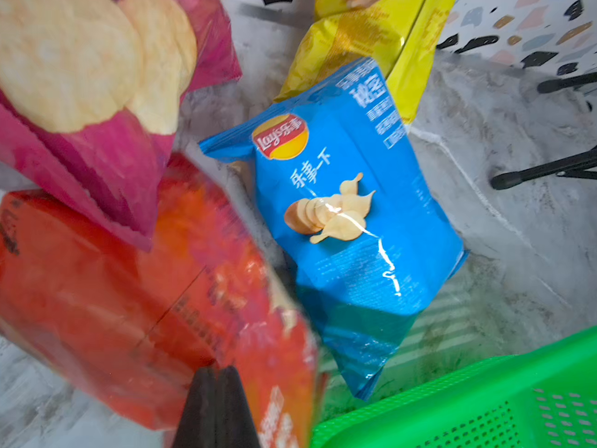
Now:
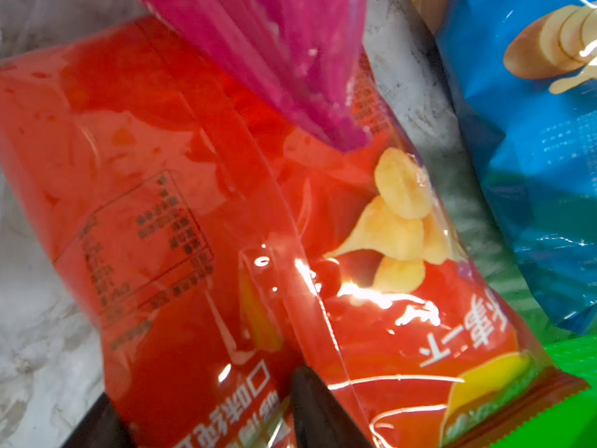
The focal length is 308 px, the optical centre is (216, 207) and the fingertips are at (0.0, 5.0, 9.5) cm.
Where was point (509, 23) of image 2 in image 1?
[280, 203]
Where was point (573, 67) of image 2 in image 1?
[317, 229]
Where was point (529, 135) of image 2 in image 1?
[310, 265]
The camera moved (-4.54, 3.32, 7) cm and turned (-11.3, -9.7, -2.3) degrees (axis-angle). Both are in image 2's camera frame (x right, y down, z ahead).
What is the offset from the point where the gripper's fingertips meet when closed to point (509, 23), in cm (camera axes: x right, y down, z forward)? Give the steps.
Match in image 1: (280, 203)
Lens distortion: small
With the camera's turn undone = (280, 203) rotated by (11.3, 9.7, 2.3) degrees = (341, 143)
Parallax in x = 341 - 509 = -168 px
Pixels from centre = 341 - 216 = 125 px
Depth = (focal length · move right - pixels from centre · move ahead) / parallax = (308 · (-4.54) - 125 · 7) / (-168) = (-1398.32 - 875) / (-168) = -2273.32 / (-168) = 13.5 cm
Right of the camera ≈ 12.9 cm
Down from the camera ≈ -7.5 cm
From the fingertips = (right, down, depth) - fingertips = (12.9, -7.5, 13.5) - (0.0, 5.0, 9.5) = (12.9, -12.5, 4.0) cm
Would closing now pinch that exact spot? no
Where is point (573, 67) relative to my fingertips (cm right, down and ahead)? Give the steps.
Match in image 1: (317, 229)
Lens distortion: small
With the camera's turn undone = (317, 229) rotated by (11.3, 9.7, 2.3) degrees = (380, 173)
Parallax in x = 380 - 573 = -193 px
Pixels from centre = 380 - 216 = 164 px
Depth = (focal length · move right - pixels from centre · move ahead) / parallax = (308 · (-4.54) - 164 · 7) / (-193) = (-1398.32 - 1148) / (-193) = -2546.32 / (-193) = 13.2 cm
Right of the camera ≈ 15.3 cm
Down from the camera ≈ -5.7 cm
From the fingertips = (right, down, depth) - fingertips = (15.3, -5.7, 13.2) - (0.0, 5.0, 9.5) = (15.3, -10.7, 3.7) cm
Would closing now pinch that exact spot? no
